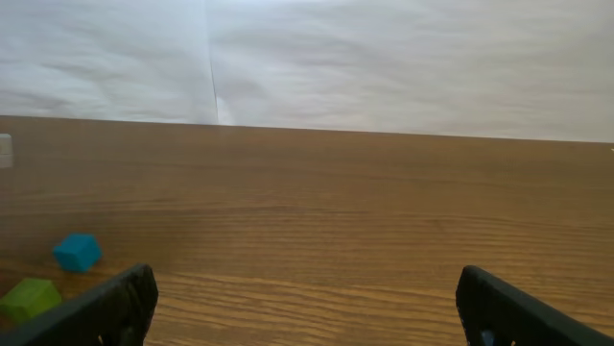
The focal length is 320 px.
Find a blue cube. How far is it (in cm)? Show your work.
Location: (77, 252)
Endpoints: (65, 237), (90, 267)
Apparent size = √((90 − 65)² + (267 − 237)²) = 39 px
True size ≈ 4.0 cm
Depth = focal length × true size / apparent size = 320 × 4.0 / 39 = 32.8 cm
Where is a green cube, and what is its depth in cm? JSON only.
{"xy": [29, 298], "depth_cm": 25.8}
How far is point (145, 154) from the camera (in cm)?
53.9
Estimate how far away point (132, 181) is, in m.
0.464
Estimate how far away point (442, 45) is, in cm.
53.1
